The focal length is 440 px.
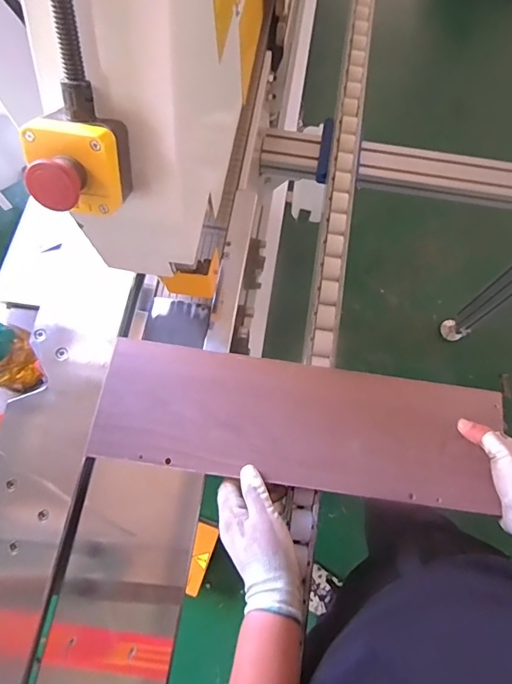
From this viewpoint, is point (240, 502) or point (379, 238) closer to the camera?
point (240, 502)

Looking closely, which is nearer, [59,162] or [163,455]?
[59,162]

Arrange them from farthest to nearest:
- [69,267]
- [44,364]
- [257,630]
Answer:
[69,267] → [44,364] → [257,630]

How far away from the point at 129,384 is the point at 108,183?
0.262 meters

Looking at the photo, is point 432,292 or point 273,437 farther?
point 432,292

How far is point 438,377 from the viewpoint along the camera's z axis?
5.315ft

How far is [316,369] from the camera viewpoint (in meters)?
0.560

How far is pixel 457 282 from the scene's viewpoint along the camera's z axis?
1588mm

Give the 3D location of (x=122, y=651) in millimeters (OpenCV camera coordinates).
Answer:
(-668, 1551, 2328)

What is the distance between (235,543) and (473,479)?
0.287 meters

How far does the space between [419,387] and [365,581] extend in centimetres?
31.6

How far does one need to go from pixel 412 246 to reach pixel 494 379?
0.557m

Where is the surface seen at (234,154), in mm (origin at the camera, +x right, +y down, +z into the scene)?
(-33, -301, 696)

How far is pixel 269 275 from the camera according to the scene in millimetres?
1014

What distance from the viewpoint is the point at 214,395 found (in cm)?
55.0

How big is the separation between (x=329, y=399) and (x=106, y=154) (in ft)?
1.200

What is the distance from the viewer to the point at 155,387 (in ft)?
1.802

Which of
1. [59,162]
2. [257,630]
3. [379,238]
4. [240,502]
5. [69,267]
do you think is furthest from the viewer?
[379,238]

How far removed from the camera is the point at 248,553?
472mm

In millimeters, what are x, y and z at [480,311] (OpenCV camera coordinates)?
(736, -101, 1405)

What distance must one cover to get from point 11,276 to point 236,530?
79.6 cm

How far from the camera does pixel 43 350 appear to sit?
1.883ft

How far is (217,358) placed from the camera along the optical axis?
0.564 m
